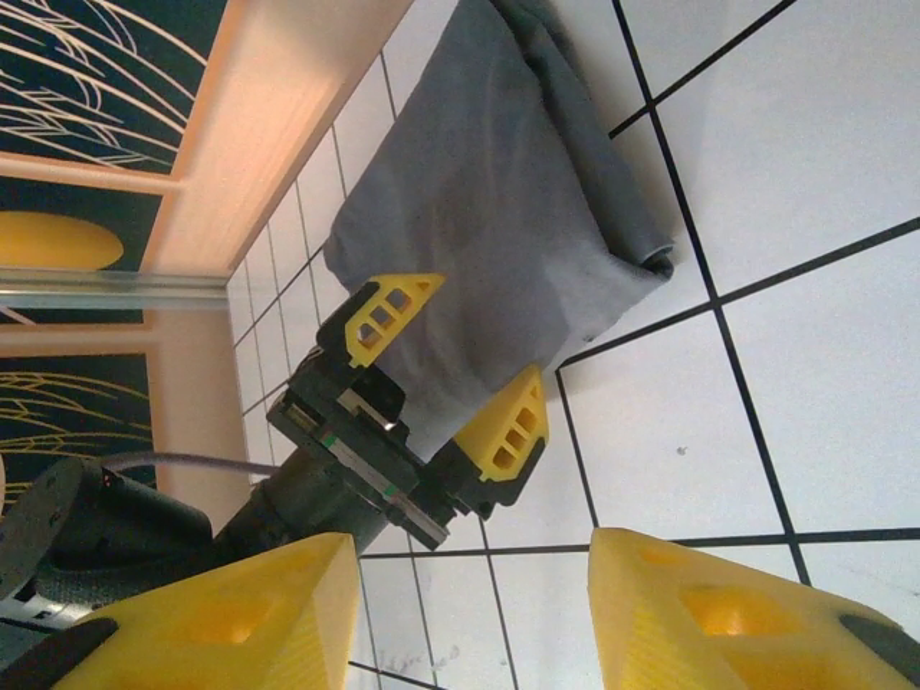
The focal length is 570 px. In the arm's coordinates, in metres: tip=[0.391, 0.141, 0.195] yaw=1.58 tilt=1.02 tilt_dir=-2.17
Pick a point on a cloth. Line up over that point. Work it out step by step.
Cloth: pixel (532, 173)
Spot straight below the gripper: (877, 452)
Error right in the picture ~ -0.120 m
Error up in the picture ~ 0.126 m
Picture right, in the arm's axes = (cos(yaw), sin(yaw)) = (cos(1.58), sin(1.58)) = (-0.009, 1.000)
Picture up, in the arm's axes = (-sin(yaw), cos(yaw)) = (-1.000, -0.009)
Move = error right * picture right + error up * picture up = -0.120 * (-0.009, 1.000) + 0.126 * (-1.000, -0.009) = (-0.125, -0.121) m
Goal = tip + move = (0.391, 0.141) + (-0.125, -0.121) = (0.266, 0.020) m
Distance to move = sqrt((-0.125)**2 + (-0.121)**2) = 0.174 m
Lined up already (within 0.02 m)? 0.174 >= 0.02, so no
